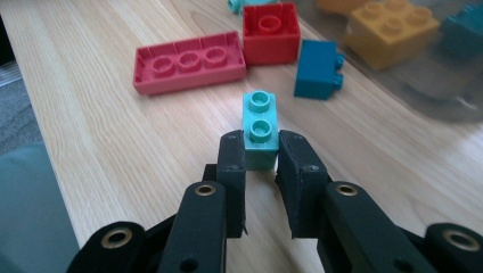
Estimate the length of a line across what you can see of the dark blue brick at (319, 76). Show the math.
True size ≈ 3.3 cm
Endpoints: (316, 99), (324, 41)
Size in the image = √((324 − 316)² + (99 − 41)²) = 59 px
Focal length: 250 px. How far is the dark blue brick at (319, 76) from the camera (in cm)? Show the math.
Distance from the camera = focal length × true size / size in the image = 250 × 3.3 / 59 = 14.0 cm
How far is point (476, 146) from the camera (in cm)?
11.7
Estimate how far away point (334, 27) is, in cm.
15.5
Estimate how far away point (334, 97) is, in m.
0.138
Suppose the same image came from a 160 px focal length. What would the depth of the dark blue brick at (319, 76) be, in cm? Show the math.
Distance from the camera = focal length × true size / size in the image = 160 × 3.3 / 59 = 8.9 cm
